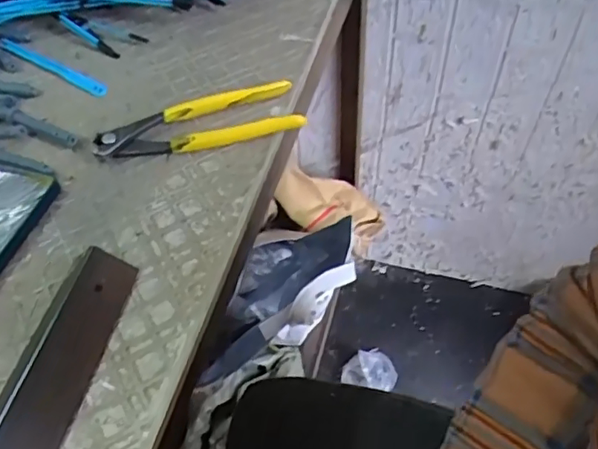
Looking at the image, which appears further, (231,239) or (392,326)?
(392,326)

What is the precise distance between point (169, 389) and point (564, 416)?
0.23 meters

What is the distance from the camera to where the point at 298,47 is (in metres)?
0.52

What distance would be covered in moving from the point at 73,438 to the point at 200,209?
0.563 ft

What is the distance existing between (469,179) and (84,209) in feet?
2.39

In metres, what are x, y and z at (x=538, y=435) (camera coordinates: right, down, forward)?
(0.135, 0.119, 0.320)

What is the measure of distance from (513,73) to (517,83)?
17 mm

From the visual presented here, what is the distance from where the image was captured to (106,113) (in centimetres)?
48.6

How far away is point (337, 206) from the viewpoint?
3.283ft

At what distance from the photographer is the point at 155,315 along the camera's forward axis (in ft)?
1.19

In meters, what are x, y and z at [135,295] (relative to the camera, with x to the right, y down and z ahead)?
(-0.108, 0.047, 0.374)

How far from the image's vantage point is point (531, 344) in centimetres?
34.5

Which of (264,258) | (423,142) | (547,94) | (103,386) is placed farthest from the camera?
(264,258)

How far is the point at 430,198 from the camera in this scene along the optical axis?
3.436 feet

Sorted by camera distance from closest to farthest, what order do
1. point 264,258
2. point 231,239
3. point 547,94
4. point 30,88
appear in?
point 231,239 < point 30,88 < point 547,94 < point 264,258

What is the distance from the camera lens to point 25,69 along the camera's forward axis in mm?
520

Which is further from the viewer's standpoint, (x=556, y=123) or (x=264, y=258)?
(x=264, y=258)

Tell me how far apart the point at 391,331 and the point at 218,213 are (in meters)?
0.84

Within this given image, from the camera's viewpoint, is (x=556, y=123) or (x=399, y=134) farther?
(x=399, y=134)

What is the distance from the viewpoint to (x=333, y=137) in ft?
3.35

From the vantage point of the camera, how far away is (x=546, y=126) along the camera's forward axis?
0.83 metres

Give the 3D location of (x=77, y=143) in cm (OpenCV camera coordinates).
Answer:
(-17.7, -6.4, 45.3)

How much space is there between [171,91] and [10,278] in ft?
0.69
